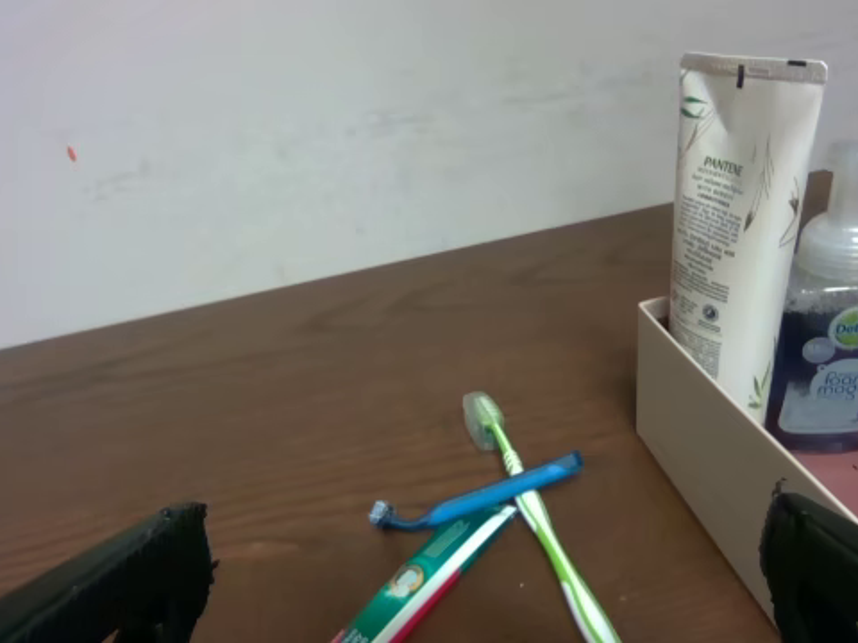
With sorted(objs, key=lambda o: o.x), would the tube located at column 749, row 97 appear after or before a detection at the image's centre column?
after
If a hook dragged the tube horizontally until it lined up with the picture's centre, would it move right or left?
left
